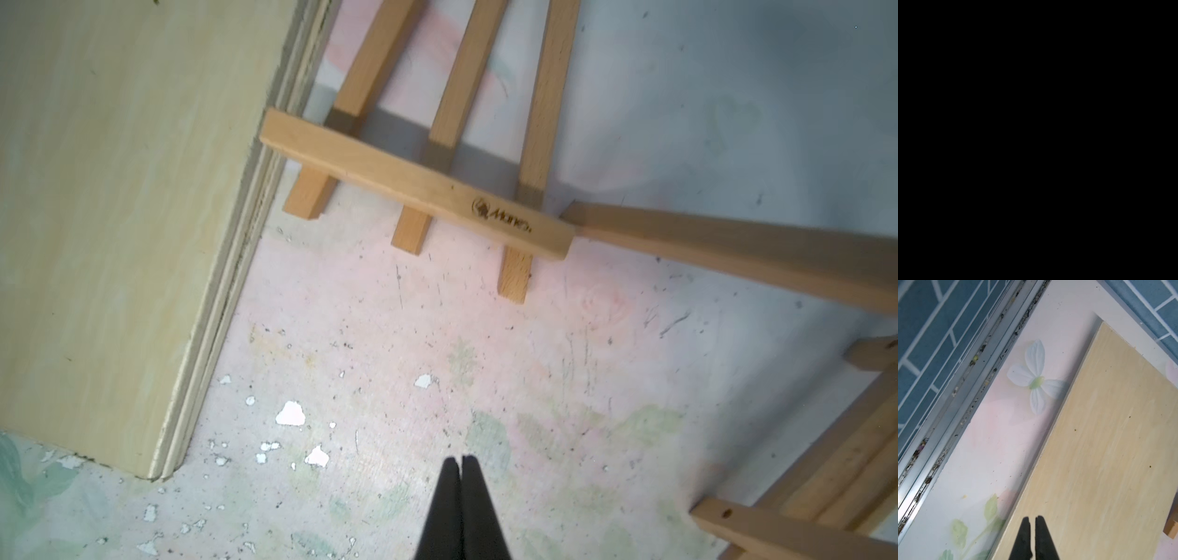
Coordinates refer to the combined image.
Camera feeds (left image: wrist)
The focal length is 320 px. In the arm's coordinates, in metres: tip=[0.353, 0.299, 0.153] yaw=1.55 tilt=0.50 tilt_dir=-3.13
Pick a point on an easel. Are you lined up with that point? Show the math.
Easel: pixel (417, 182)
Spot straight below the gripper: (456, 368)
Gap right in the image ≈ -0.022 m
Gap up in the image ≈ 0.113 m
Image right, in the arm's axes = (cos(yaw), sin(yaw)) = (cos(1.55), sin(1.55)) = (0.021, 1.000)
Image up, in the arm's axes = (-sin(yaw), cos(yaw)) = (-1.000, 0.021)
Move = gap right × image right + gap up × image up = -0.022 × (0.021, 1.000) + 0.113 × (-1.000, 0.021) = (-0.113, -0.020) m
Target = tip + move = (0.353, 0.299) + (-0.113, -0.020) = (0.240, 0.279) m
Distance to move = √((-0.113)² + (-0.020)²) = 0.115 m
Lined up (within 0.02 m)? 0.115 ≥ 0.02, so no
